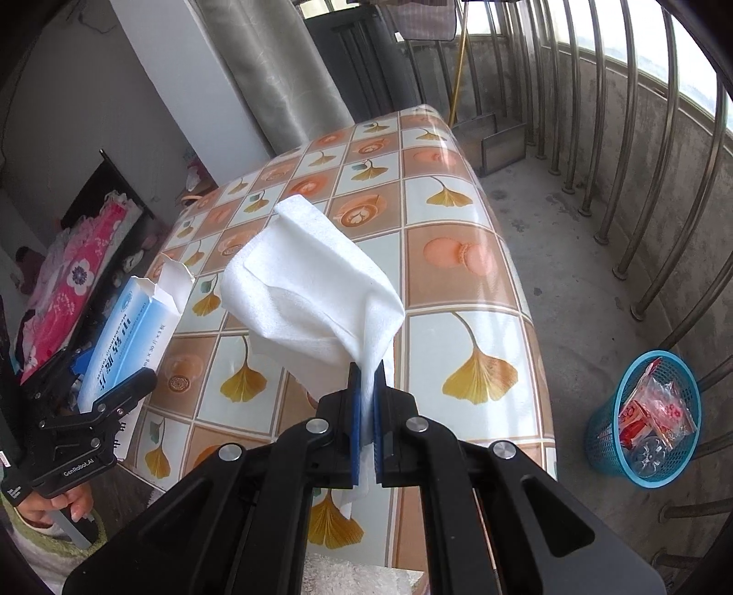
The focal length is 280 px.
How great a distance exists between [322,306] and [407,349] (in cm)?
8.6

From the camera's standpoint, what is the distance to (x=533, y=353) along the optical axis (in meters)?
0.180

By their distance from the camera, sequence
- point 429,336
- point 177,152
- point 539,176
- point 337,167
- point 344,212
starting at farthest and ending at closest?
point 177,152
point 539,176
point 337,167
point 344,212
point 429,336

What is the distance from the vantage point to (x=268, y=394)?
0.701 feet

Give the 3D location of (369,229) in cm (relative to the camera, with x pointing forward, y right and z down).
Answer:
(29.1, 0.6, -7.5)

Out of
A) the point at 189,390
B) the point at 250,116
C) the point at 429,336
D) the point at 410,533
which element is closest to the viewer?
the point at 410,533

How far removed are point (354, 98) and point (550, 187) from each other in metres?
0.835

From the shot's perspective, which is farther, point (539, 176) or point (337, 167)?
point (539, 176)

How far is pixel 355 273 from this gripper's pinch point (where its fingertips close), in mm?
50

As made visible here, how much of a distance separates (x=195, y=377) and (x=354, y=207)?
0.266 m

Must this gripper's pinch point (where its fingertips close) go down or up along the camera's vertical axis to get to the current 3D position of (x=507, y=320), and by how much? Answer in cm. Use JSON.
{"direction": "up", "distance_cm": 2.2}

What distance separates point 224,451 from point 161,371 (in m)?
0.295

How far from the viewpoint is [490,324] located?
186mm

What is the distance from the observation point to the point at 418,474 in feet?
0.218

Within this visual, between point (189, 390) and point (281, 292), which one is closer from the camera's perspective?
point (281, 292)

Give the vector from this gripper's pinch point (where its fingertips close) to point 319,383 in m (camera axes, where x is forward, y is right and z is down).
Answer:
(0.012, -0.024, 0.006)

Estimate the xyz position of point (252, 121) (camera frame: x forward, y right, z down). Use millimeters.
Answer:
(790, -391, -633)

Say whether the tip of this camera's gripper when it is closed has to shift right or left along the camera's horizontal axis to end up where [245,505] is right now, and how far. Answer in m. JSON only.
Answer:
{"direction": "left", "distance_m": 0.033}

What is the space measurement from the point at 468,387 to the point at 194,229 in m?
0.543

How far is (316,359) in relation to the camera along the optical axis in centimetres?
13.4

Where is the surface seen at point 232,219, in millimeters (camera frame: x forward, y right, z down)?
(434, -225, -142)

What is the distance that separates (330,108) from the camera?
0.751 m

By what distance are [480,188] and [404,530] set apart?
37.5 centimetres

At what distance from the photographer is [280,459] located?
0.205 ft

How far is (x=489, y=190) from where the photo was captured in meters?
0.982

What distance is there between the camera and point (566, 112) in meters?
0.669

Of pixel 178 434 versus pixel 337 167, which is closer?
pixel 178 434
